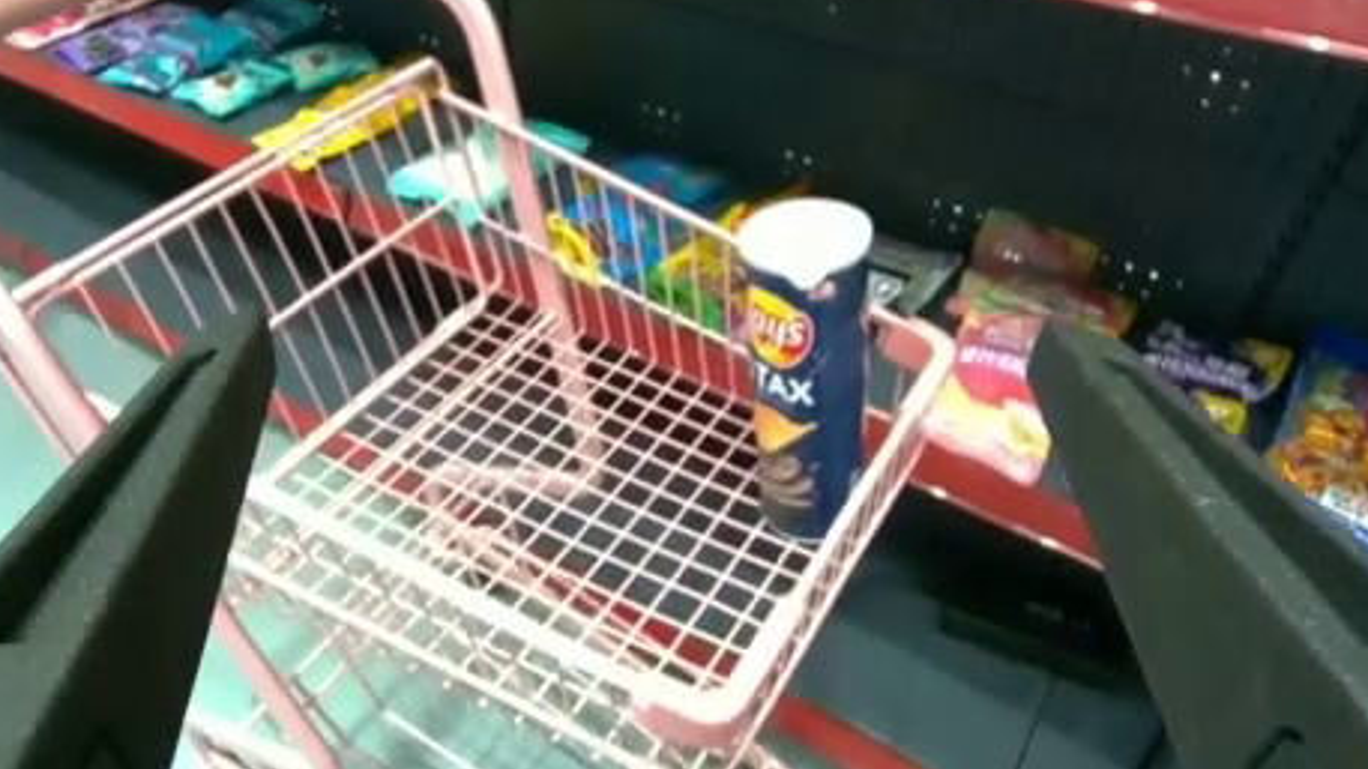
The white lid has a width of 0.067 metres.
